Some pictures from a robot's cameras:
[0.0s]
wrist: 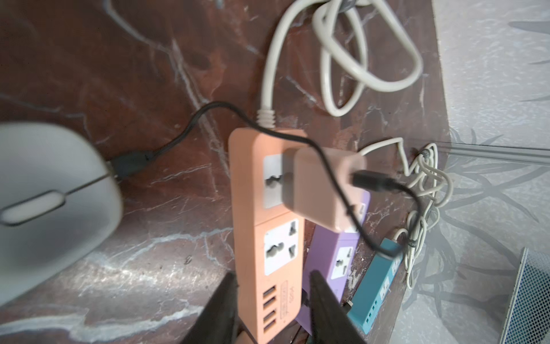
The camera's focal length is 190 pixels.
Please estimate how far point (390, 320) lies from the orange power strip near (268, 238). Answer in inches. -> about 26.3 inches
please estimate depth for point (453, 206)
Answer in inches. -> about 27.0 inches
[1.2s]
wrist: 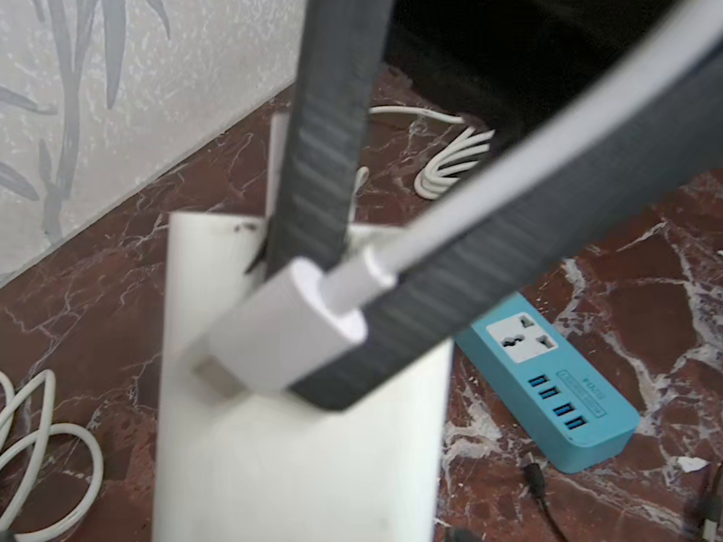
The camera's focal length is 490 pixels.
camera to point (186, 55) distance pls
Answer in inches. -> about 24.3 inches
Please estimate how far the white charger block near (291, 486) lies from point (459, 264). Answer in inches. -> about 1.6 inches
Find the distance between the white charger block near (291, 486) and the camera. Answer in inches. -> about 2.9 inches
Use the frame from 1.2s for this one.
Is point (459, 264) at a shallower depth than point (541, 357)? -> yes
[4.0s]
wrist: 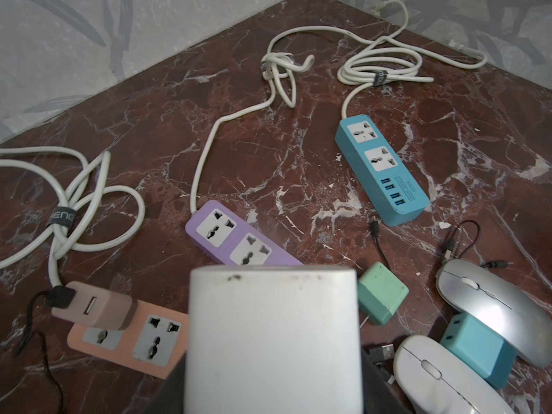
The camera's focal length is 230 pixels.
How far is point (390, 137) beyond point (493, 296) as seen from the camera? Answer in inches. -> about 5.4 inches
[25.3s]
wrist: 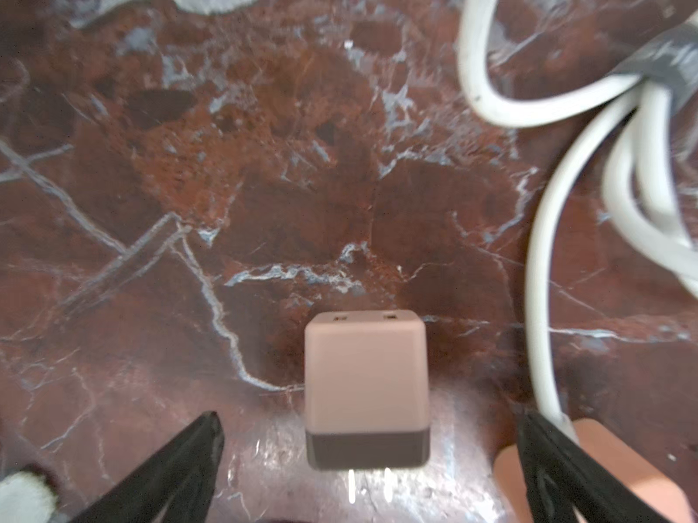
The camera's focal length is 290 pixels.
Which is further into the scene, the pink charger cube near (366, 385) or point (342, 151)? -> point (342, 151)
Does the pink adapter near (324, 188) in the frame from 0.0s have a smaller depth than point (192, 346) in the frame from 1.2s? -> no
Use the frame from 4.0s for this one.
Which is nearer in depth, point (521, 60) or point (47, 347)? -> point (47, 347)
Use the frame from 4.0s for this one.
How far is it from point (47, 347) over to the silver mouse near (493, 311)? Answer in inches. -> about 17.5 inches
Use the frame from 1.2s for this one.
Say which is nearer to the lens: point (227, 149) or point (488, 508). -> point (488, 508)
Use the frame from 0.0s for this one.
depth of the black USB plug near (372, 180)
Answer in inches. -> about 3.7 inches
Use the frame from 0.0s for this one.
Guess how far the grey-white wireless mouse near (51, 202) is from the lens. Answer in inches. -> about 2.7 inches
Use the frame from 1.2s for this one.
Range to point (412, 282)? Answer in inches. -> about 2.5 inches
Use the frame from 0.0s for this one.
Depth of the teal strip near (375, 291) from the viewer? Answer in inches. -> about 13.1 inches
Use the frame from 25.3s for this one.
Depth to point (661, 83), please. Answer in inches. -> about 3.5 inches
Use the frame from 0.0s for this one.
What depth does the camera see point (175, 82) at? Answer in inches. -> about 4.3 inches
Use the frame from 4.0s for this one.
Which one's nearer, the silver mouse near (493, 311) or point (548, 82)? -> the silver mouse near (493, 311)
